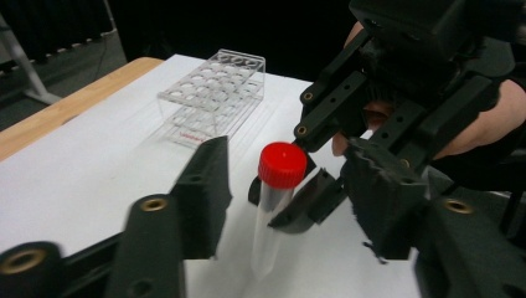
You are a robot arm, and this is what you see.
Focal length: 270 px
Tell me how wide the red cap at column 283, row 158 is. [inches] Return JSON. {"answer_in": 0.8}
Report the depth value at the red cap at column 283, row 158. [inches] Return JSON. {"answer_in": 4.7}
